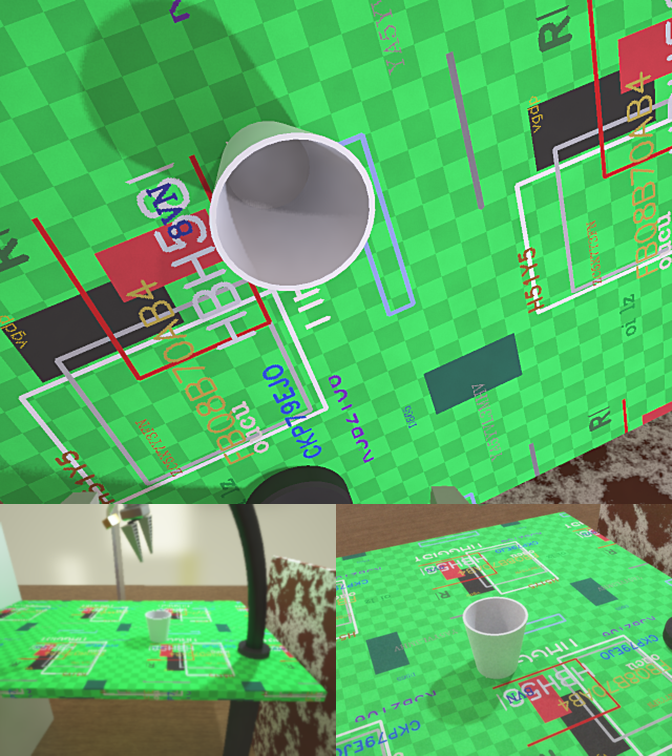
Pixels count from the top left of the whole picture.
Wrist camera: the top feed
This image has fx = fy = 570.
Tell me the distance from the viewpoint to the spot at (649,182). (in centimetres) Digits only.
43.1

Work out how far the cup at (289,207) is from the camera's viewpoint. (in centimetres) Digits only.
35.2

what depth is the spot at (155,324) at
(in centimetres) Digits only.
37.1

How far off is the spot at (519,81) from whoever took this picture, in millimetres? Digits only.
368

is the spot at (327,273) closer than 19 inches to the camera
yes

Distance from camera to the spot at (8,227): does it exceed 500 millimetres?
no

